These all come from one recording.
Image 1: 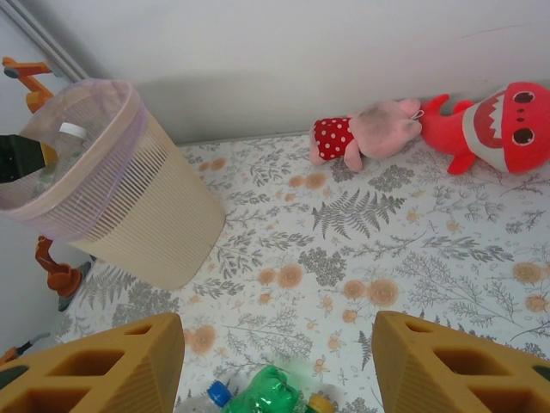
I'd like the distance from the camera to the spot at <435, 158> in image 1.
56.5 cm
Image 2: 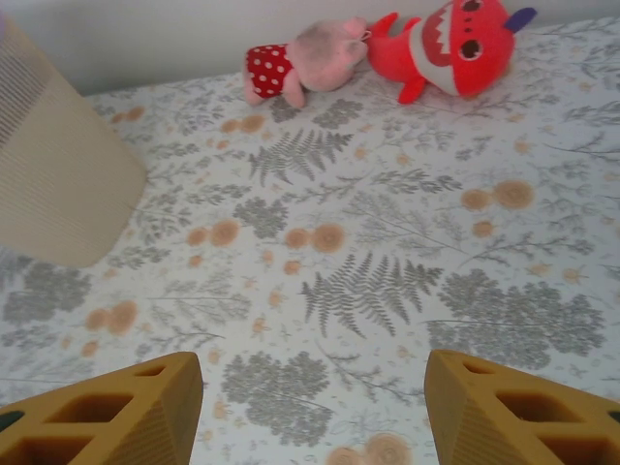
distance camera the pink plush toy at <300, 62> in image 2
54.5 cm
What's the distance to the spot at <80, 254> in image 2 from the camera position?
53.7 cm
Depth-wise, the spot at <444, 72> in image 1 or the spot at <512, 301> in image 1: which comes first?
The spot at <512, 301> in image 1
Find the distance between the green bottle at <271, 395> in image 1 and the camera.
40.6 cm
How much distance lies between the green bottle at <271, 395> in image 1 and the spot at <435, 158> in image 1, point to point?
44.1 cm
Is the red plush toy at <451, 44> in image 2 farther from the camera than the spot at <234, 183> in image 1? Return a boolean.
False
